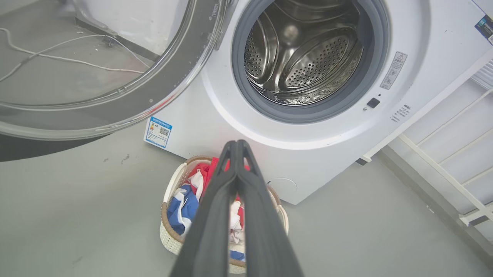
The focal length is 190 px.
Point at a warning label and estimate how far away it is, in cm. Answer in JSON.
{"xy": [399, 58], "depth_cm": 39.8}
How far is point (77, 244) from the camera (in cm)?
39.8
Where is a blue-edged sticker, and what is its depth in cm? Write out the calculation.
Location: (158, 128)
Endpoints: (147, 128), (169, 136)
Apparent size = √((169 - 147)² + (136 - 128)²) = 23 px
True size ≈ 7.1 cm
Depth = focal length × true size / apparent size = 190 × 7.1 / 23 = 58.7 cm
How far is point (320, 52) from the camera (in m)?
0.758
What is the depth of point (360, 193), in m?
1.053
